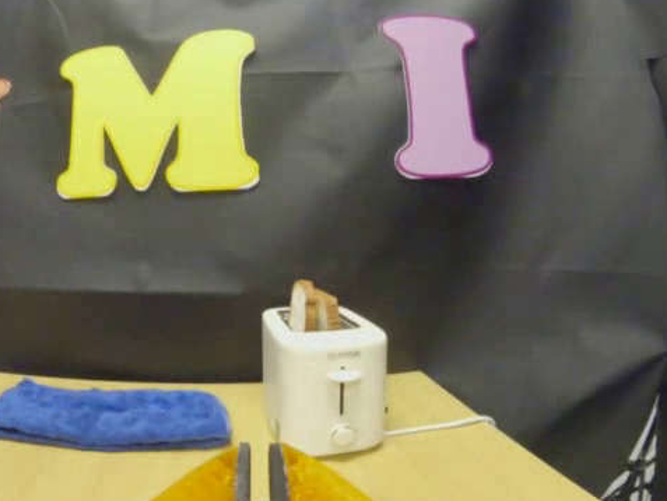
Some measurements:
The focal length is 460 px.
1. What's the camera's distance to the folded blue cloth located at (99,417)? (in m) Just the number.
0.496
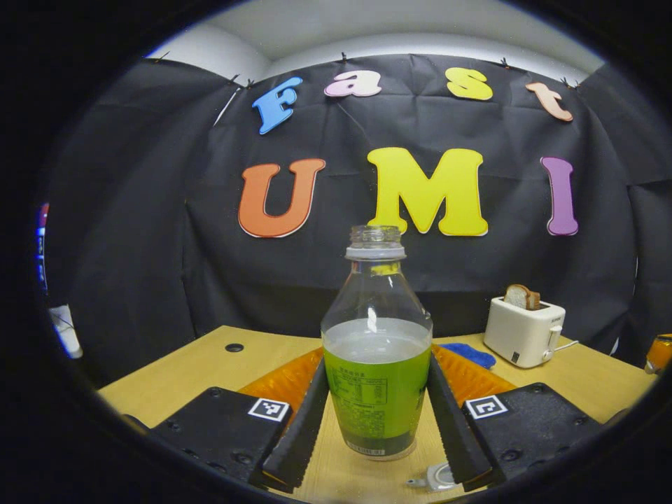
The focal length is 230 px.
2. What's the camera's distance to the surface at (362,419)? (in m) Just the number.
0.094
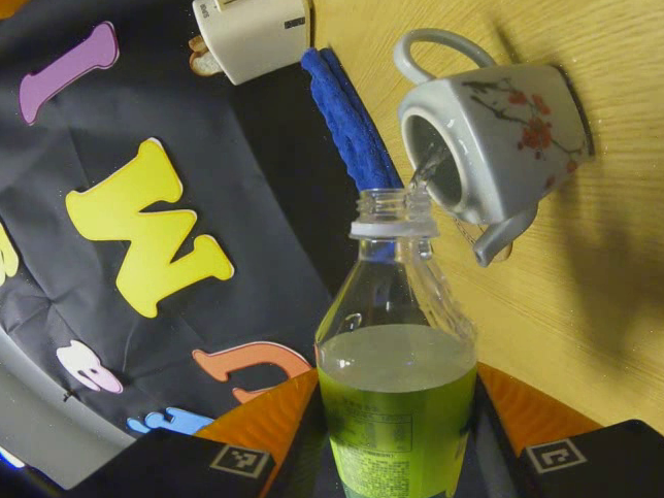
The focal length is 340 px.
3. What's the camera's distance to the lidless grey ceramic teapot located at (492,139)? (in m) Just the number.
0.079
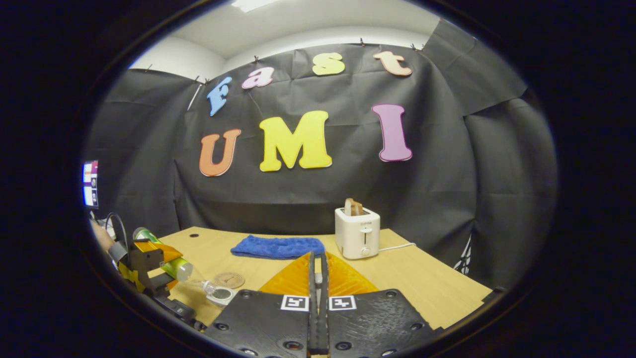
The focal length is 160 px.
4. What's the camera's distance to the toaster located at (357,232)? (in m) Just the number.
0.434
